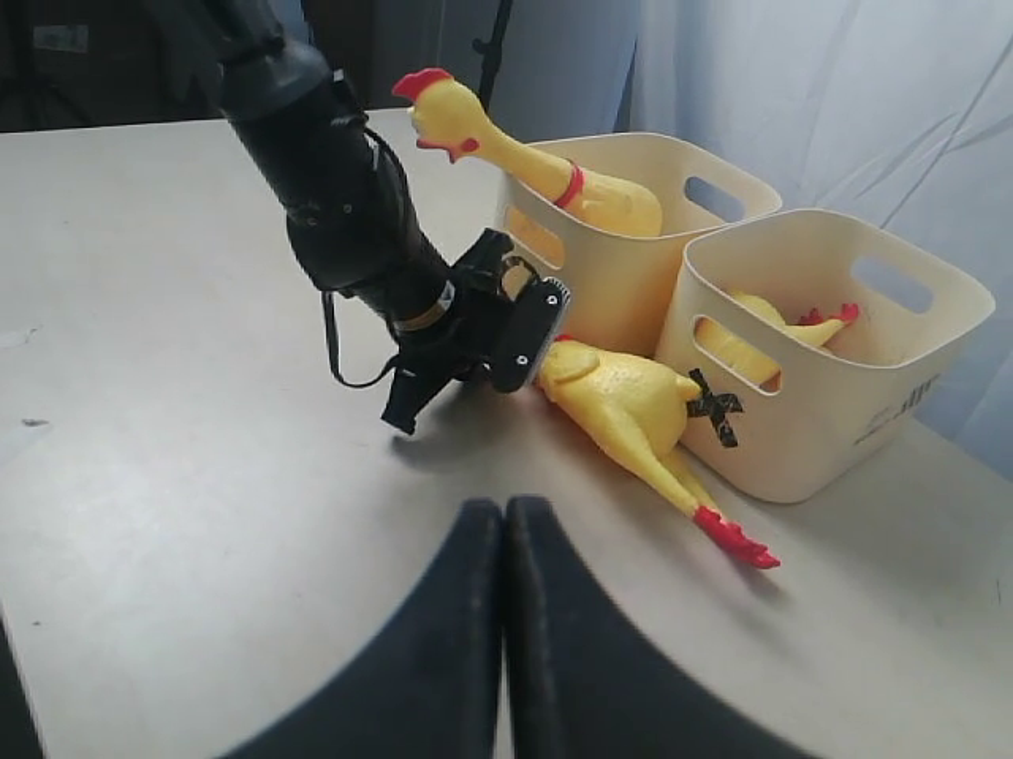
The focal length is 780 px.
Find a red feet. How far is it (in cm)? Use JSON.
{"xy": [725, 533], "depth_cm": 50.0}
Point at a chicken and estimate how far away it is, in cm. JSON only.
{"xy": [451, 122], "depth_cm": 56.6}
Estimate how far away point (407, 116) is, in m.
1.096
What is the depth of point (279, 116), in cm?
36.1
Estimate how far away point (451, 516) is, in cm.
52.1
